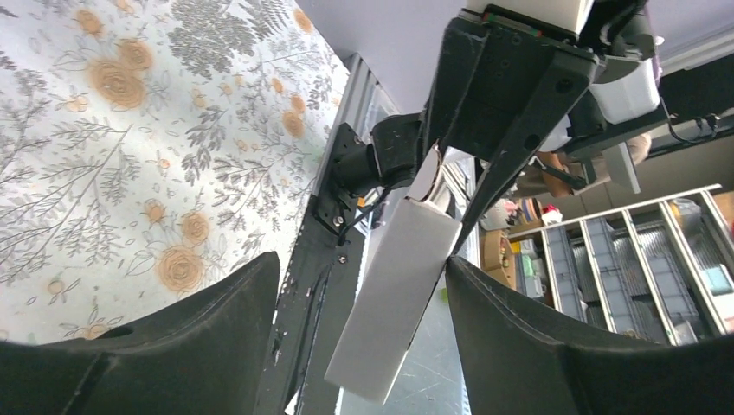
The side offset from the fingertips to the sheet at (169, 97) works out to 195 millimeters left.
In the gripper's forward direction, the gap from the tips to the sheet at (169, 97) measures 238 millimeters.
